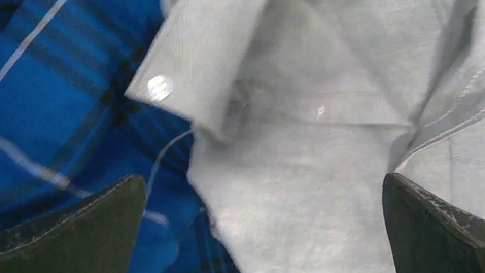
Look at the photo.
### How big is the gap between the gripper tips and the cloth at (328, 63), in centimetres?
About 9.5 cm from the cloth at (328, 63).

